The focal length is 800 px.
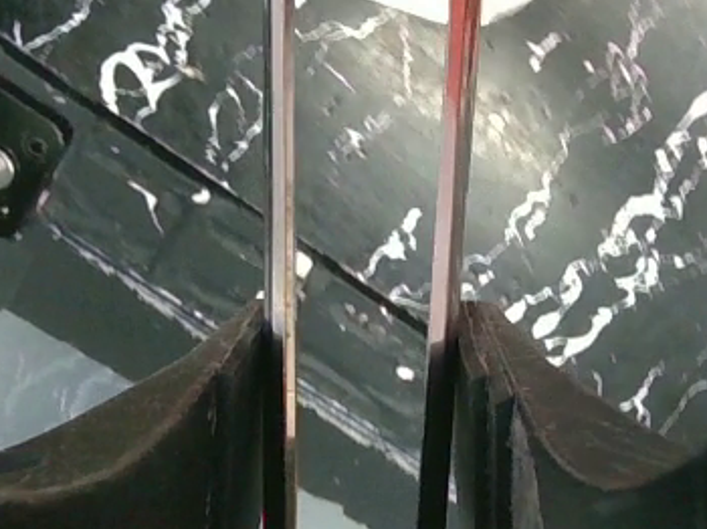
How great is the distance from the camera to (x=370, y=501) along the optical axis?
43.1 centimetres

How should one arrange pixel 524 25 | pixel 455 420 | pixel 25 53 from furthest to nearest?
pixel 25 53
pixel 524 25
pixel 455 420

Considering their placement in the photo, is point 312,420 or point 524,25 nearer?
point 524,25

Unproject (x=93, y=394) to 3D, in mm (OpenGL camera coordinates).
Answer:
(-135, -68, -428)

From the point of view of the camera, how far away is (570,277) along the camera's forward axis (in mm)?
352

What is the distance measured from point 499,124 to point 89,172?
7.36 inches

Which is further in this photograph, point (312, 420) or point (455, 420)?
point (312, 420)

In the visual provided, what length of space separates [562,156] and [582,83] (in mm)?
32

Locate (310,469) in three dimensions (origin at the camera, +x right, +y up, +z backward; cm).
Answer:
(-2.2, -10.8, -42.7)

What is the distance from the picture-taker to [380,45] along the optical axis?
12.50 inches

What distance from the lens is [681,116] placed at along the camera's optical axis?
1.021ft

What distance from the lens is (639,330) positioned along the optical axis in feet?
1.177

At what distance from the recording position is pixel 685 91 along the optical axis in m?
0.306

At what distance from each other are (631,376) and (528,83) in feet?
0.495

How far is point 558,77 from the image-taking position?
31.2 cm

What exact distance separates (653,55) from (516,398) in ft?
0.822

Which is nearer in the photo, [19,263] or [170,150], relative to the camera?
[170,150]

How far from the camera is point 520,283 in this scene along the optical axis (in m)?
0.357

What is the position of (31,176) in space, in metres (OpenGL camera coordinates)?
(-0.145, 0.040, -0.367)

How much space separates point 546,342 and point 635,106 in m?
0.114

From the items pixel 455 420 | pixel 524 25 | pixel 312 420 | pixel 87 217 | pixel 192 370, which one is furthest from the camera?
pixel 312 420

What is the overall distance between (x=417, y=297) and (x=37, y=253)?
183 millimetres

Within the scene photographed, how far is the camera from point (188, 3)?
12.70 inches
